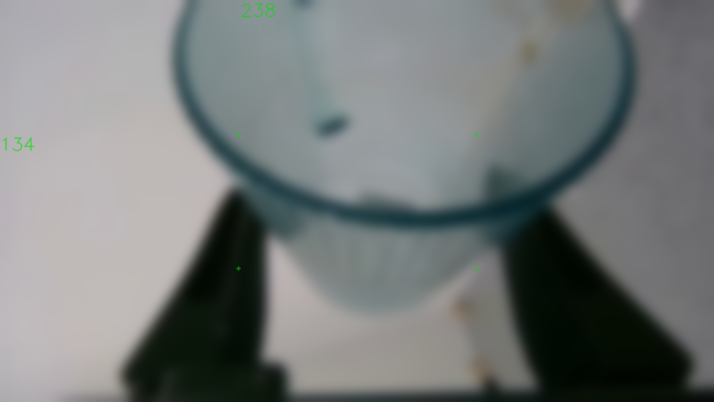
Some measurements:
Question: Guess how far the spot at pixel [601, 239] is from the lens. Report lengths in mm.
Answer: about 370 mm

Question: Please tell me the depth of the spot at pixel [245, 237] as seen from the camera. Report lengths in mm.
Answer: about 90 mm

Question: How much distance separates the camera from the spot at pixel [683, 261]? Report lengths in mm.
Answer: about 279 mm

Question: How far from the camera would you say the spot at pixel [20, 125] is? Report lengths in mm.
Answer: about 356 mm

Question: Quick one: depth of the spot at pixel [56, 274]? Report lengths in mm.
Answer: about 538 mm

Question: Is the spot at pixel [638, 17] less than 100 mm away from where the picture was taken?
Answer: no

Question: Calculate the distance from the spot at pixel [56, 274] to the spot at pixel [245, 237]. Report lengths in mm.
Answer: about 620 mm

